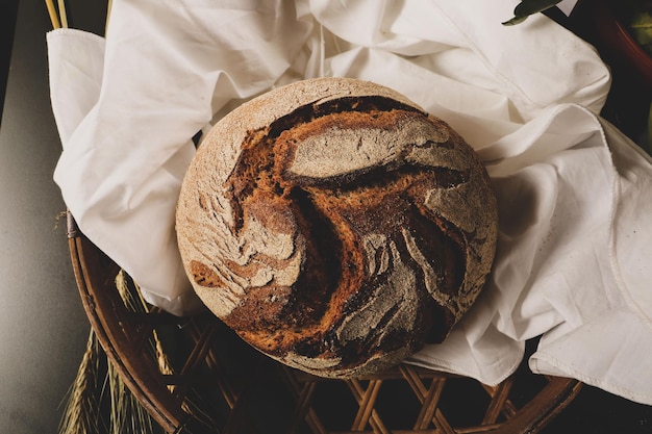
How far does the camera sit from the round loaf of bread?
Close to 650 mm.

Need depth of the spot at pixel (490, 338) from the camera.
Looks like 733 mm.

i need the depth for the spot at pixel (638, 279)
664 mm from the camera.

